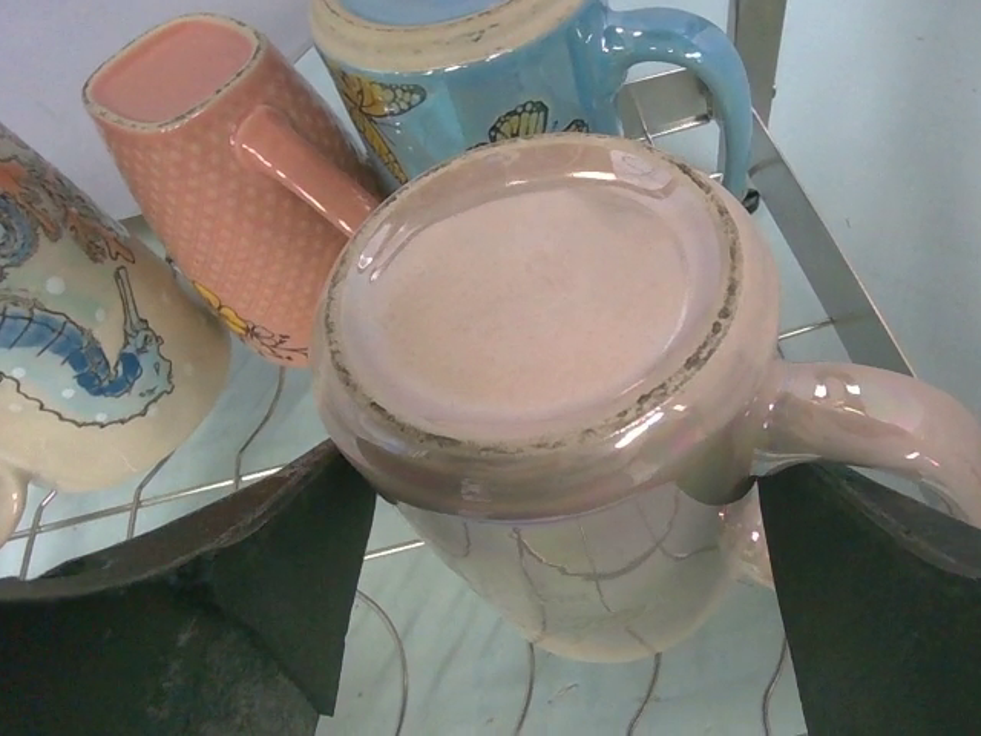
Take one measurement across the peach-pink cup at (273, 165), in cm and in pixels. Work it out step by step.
True span ≈ 6.7 cm
Edges: (163, 241), (337, 122)
Span in the image = √((337 − 163)² + (241 − 122)²) = 211 px
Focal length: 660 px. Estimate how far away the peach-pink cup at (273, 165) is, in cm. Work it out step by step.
Depth = focal length × true span ÷ span in the image = 660 × 6.7 ÷ 211 = 21.0 cm
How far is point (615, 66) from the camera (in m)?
0.187
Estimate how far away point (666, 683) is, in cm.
22.7
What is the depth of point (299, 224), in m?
0.206
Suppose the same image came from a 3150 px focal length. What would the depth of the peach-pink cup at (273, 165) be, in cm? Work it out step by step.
Depth = focal length × true span ÷ span in the image = 3150 × 6.7 ÷ 211 = 100.0 cm
